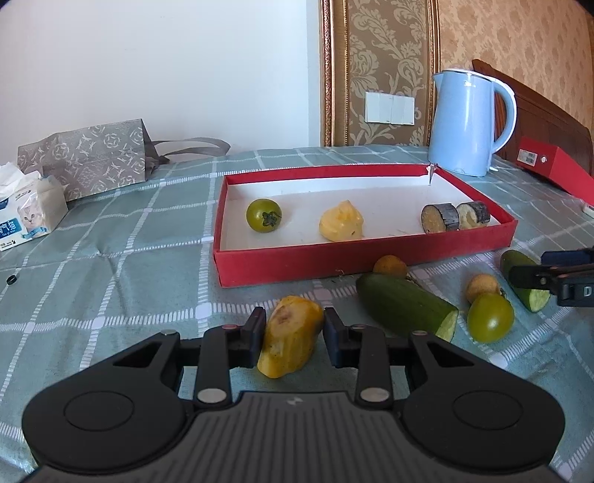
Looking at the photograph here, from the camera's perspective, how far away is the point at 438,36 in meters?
0.600

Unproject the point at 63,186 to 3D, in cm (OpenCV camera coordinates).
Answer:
(-40.2, -10.7, 35.1)

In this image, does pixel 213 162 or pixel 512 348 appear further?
pixel 213 162

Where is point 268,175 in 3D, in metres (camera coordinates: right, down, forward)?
(-0.034, -0.094, 0.353)

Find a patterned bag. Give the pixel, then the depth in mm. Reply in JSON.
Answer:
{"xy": [85, 159], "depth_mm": 377}

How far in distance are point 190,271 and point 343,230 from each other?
140mm

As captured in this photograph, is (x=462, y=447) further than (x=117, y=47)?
No

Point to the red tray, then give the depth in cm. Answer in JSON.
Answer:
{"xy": [334, 260], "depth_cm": 20.7}

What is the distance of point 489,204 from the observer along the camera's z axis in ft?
0.917

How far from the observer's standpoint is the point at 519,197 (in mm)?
400

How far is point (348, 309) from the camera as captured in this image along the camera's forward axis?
0.629 ft

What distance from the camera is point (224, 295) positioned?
20.1 cm

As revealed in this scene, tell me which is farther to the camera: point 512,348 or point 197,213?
point 197,213

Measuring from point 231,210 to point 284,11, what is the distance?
662 millimetres

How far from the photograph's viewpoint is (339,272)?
0.216 meters

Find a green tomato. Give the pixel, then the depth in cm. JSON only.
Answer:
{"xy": [489, 317], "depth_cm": 14.2}

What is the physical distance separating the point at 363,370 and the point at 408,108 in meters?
0.848

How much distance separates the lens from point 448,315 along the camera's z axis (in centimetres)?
14.1

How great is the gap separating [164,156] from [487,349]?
699 mm

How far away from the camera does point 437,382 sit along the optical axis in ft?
0.197
